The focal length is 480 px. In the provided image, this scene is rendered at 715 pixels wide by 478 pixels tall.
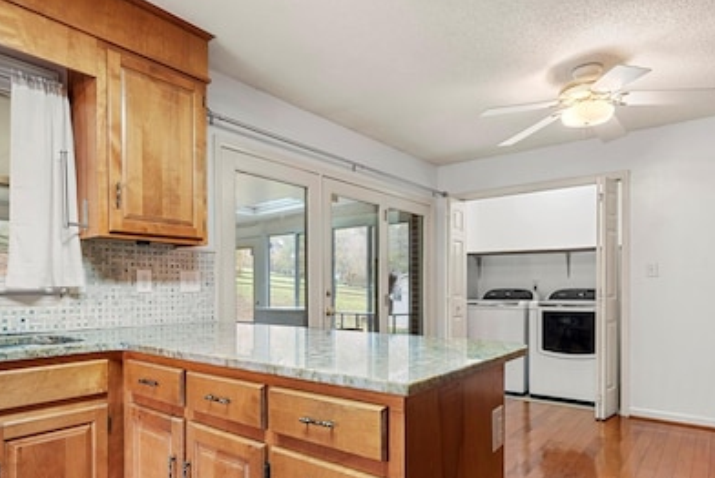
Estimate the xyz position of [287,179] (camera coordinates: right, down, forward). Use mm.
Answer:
(-519, -406, 3541)

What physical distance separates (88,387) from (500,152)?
14.2 feet

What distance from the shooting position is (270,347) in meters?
1.58

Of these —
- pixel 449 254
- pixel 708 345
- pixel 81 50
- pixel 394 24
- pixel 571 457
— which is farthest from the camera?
pixel 449 254

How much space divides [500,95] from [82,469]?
10.7 feet

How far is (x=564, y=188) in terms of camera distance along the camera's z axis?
4.80 metres

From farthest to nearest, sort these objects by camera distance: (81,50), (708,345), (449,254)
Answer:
(449,254), (708,345), (81,50)

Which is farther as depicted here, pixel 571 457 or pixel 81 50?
pixel 571 457

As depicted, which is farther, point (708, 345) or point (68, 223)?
point (708, 345)

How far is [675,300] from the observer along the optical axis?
4.10 metres

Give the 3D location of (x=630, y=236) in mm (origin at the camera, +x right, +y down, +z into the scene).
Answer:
(2322, 10, 4352)

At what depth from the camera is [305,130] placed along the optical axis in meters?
3.75

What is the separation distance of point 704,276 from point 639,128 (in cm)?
132

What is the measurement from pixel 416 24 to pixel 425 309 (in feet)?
10.2

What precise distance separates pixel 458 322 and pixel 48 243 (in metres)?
4.06

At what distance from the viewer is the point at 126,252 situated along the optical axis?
2421 millimetres

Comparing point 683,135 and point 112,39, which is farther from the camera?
point 683,135

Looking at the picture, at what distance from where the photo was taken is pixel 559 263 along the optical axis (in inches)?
214

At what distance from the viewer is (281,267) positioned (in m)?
3.53

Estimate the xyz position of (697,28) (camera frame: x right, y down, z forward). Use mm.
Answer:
(1710, -1041, 2724)

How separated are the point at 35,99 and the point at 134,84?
1.33ft

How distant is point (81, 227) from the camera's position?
2.09 m

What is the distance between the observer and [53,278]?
2.03 meters
